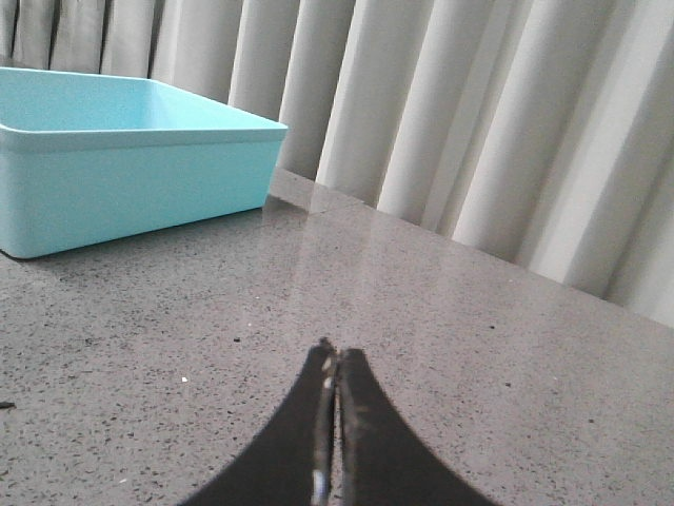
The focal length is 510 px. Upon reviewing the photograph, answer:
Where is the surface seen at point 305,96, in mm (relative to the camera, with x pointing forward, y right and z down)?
(807, -55, -227)

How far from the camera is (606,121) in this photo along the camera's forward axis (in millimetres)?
595

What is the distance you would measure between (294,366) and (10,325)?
0.177 m

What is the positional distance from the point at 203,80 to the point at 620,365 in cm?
77.7

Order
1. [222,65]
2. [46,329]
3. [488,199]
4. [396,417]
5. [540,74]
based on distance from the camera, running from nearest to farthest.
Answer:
[396,417], [46,329], [540,74], [488,199], [222,65]

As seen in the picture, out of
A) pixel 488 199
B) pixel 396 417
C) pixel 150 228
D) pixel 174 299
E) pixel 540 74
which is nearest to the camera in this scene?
pixel 396 417

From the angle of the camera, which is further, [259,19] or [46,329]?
[259,19]

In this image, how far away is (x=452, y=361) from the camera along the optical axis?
1.316 feet

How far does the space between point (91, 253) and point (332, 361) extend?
380 mm

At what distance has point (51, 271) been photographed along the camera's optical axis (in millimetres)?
385

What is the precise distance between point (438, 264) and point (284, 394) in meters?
0.320

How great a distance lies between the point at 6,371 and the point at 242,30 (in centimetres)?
68.2

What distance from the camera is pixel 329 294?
45.9 centimetres

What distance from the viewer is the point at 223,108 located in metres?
0.643

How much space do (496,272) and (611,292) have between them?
6.22 inches

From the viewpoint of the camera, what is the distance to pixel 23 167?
35.8 centimetres

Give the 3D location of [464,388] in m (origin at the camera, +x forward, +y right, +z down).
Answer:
(0.371, 0.089, 0.105)

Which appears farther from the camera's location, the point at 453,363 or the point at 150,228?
the point at 150,228

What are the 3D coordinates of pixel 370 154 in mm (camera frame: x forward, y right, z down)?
(766, 43, -130)

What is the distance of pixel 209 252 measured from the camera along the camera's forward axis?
1.575 ft

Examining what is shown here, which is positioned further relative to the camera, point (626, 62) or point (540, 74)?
point (540, 74)

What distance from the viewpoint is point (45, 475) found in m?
0.230

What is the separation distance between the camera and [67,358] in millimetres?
302
